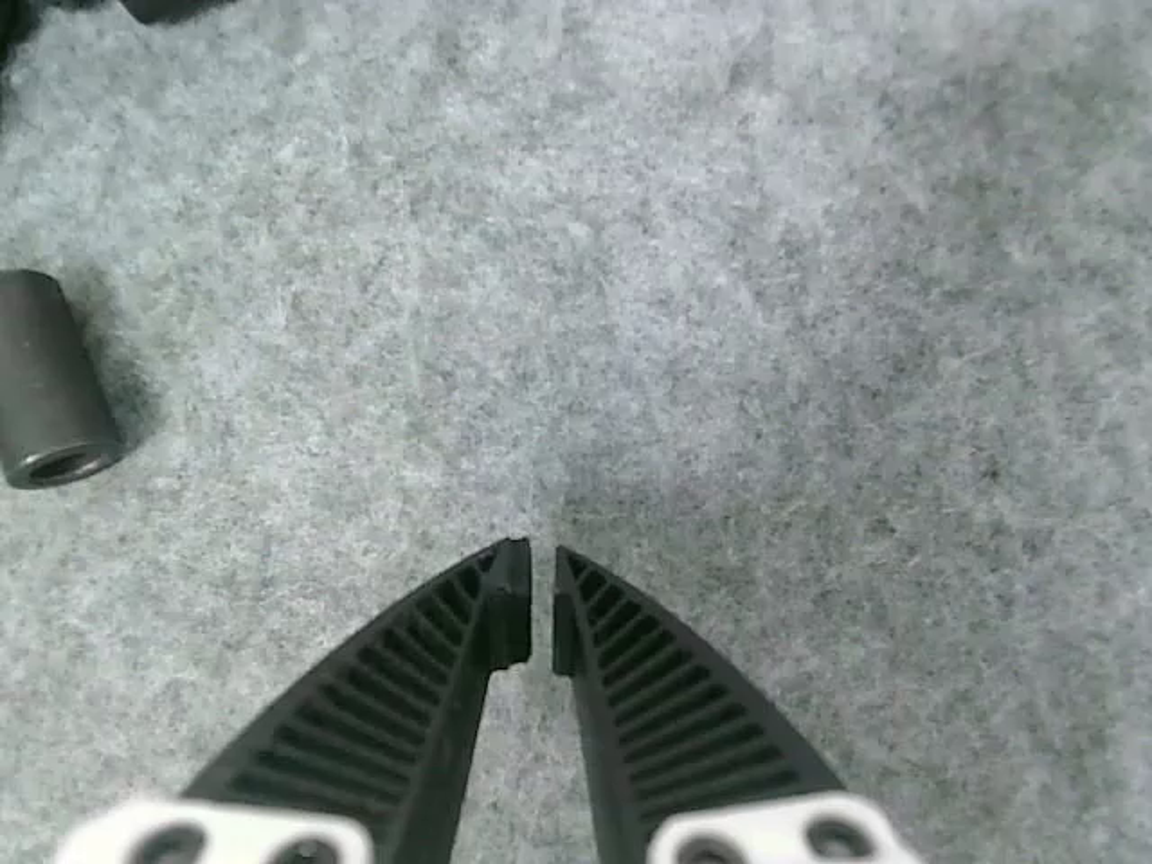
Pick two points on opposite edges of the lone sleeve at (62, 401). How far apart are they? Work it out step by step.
Real size ≈ 3.5 cm
Opposite edges: (62, 288), (62, 483)
Size in the image = 483 - 288 = 195 px
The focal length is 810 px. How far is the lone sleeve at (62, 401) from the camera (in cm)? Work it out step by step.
Depth = focal length × real size / size in the image = 810 × 3.5 / 195 = 14.5 cm
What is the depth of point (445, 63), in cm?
14.8
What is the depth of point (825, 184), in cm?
14.2
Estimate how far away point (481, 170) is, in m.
0.146
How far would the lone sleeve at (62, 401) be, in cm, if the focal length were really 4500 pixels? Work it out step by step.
Depth = focal length × real size / size in the image = 4500 × 3.5 / 195 = 80.8 cm
